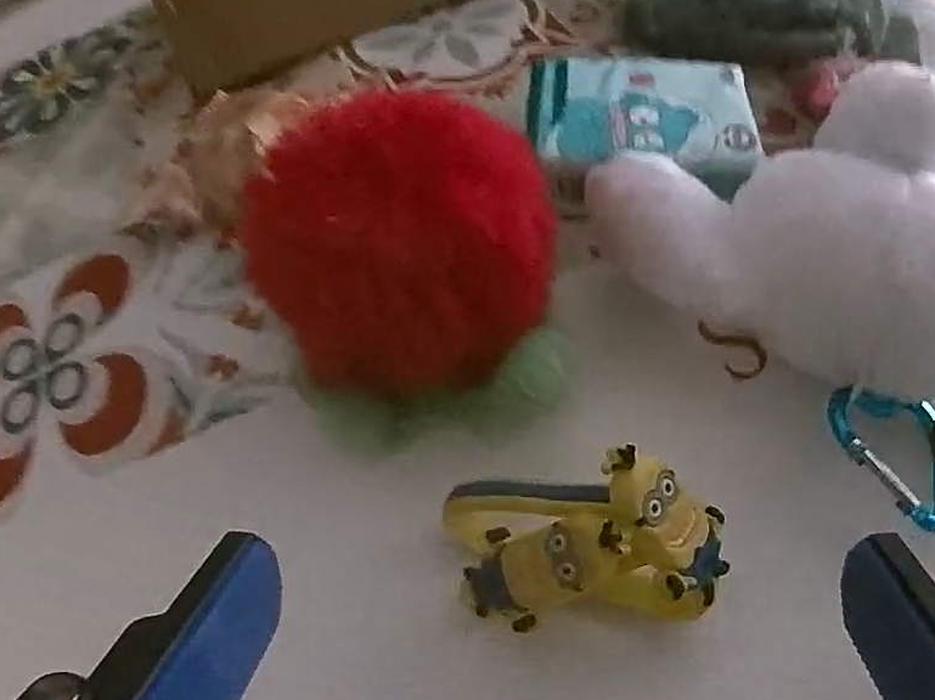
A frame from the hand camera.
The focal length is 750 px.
<question>Would a block dropped immediately to the image-left of the red fluffy ball crowd the space between the red fluffy ball and the yellow minion keychain?
1. yes
2. no</question>
<answer>2</answer>
<question>Sliding the red fluffy ball straight sideways in the image until it meets the yellow minion keychain, which direction would it travel: left or right?
1. right
2. left</question>
<answer>1</answer>
<question>Would a line sliding down from the top of the photo reach the red fluffy ball before the yellow minion keychain?
1. no
2. yes</question>
<answer>2</answer>
